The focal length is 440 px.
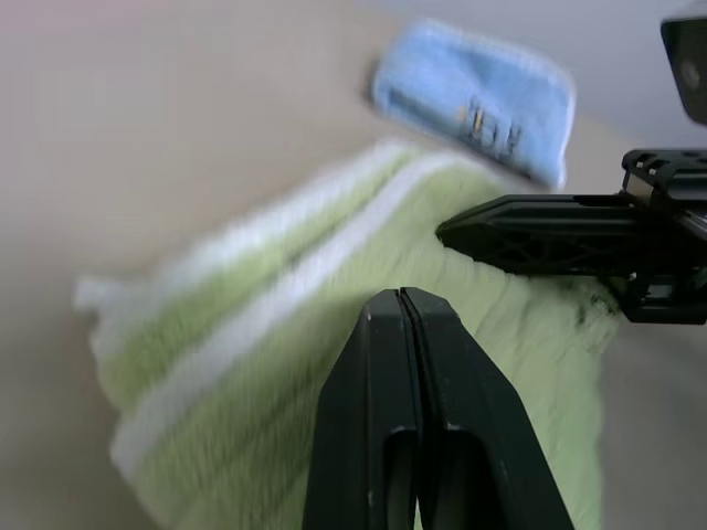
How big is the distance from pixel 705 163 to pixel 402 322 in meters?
0.135

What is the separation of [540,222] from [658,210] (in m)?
0.040

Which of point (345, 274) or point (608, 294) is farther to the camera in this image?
point (608, 294)

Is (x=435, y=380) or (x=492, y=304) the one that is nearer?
(x=435, y=380)

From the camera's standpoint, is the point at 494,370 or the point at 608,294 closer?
the point at 494,370

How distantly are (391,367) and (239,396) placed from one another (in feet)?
0.110

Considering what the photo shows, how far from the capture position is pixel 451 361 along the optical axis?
68 mm

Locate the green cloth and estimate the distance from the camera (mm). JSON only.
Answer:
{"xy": [277, 366], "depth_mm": 88}

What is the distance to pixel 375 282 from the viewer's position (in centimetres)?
11.8

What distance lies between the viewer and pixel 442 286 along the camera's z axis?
13.4 centimetres

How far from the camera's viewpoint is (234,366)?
0.086 metres

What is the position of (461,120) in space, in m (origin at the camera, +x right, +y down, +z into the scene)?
(0.090, -0.123, 0.364)

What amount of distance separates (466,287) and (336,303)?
55 mm

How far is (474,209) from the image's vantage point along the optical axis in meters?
0.158

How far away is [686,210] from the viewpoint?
0.467ft

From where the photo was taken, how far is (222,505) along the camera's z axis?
7.3 cm

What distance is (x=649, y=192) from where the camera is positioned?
150 millimetres

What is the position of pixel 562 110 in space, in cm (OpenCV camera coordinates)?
(18.1, -13.5, 37.3)
